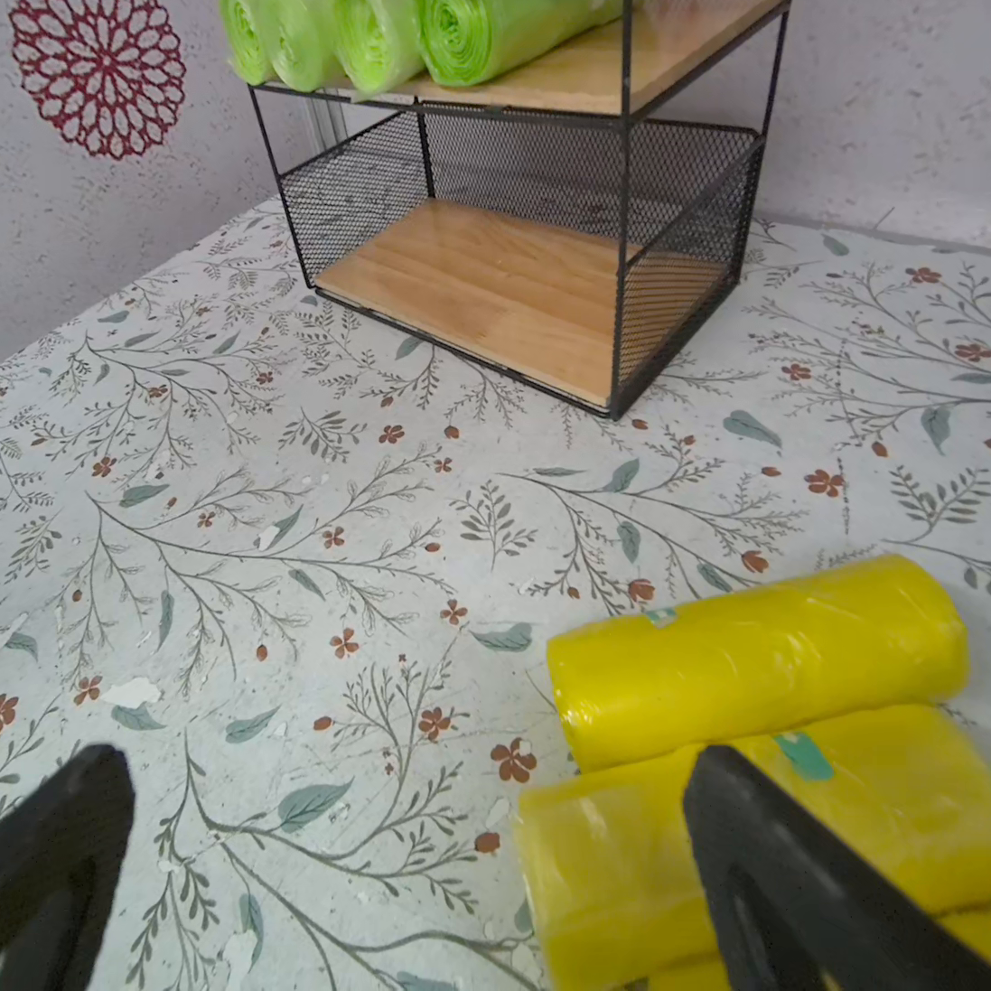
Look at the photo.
| the yellow roll at (861, 808) left-right relation to gripper | Right. |
| the yellow roll at (861, 808) along-axis offset from the gripper tips | 5 cm. |
| wrist cam up-down from the gripper axis to the yellow roll at (861, 808) | Down by 8 cm. |
